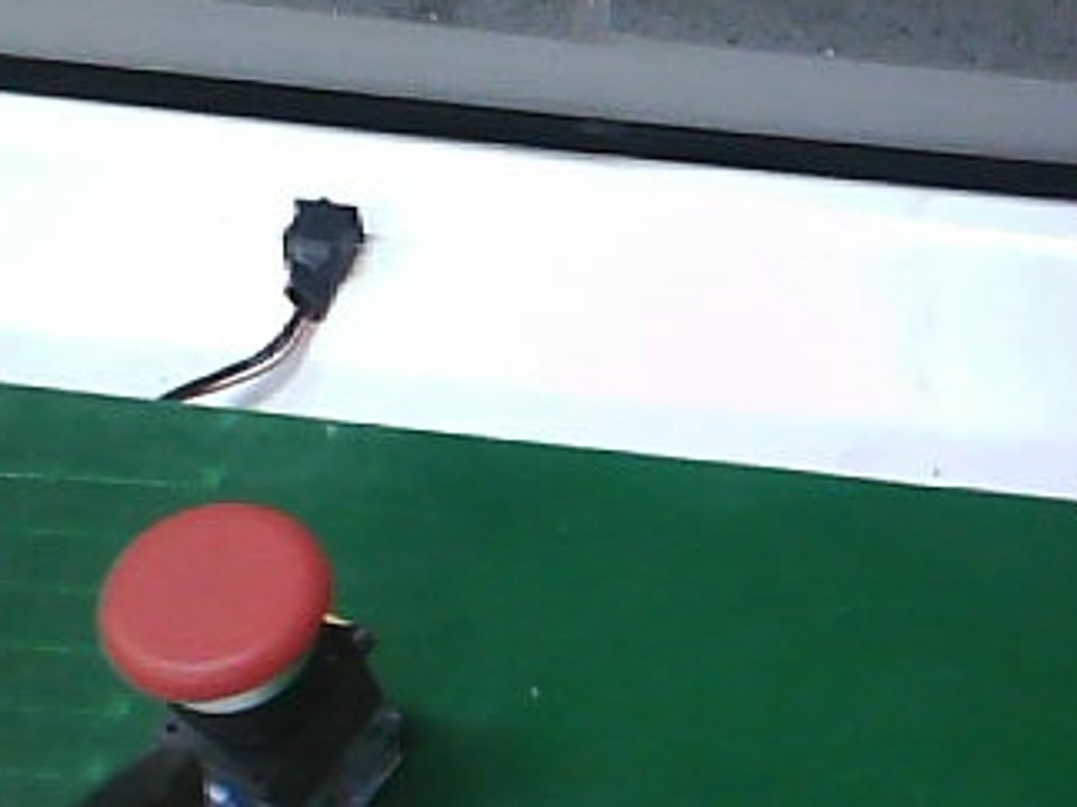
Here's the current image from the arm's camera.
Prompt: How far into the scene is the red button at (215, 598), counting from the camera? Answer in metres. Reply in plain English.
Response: The red button at (215, 598) sits about 0.263 m away.

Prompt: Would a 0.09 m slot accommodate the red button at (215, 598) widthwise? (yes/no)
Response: yes

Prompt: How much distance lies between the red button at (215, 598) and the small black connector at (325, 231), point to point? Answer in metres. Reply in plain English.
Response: ~0.262 m

